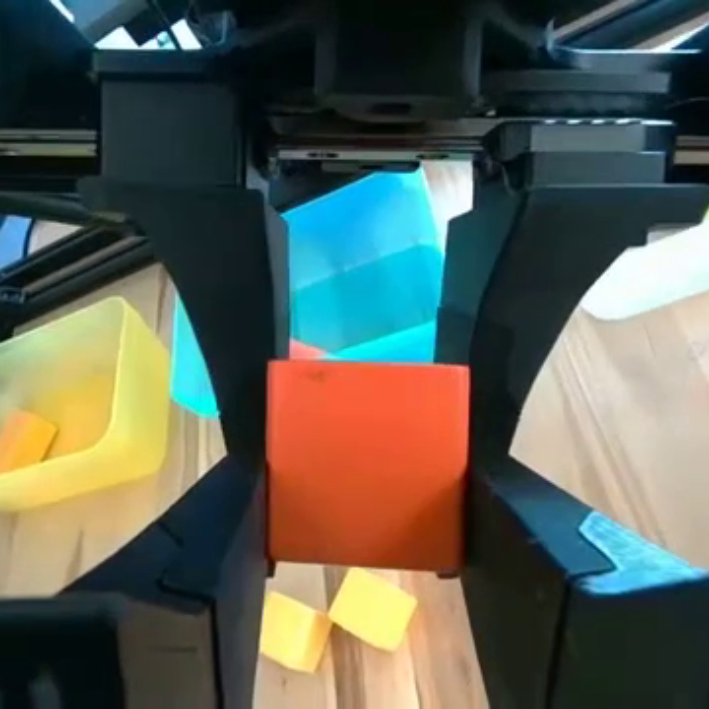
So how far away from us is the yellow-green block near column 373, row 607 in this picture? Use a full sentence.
The z-distance from the camera to the yellow-green block near column 373, row 607 is 32.1 cm.
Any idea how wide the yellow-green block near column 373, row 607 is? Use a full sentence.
From the image, the width of the yellow-green block near column 373, row 607 is estimated at 3.8 cm.
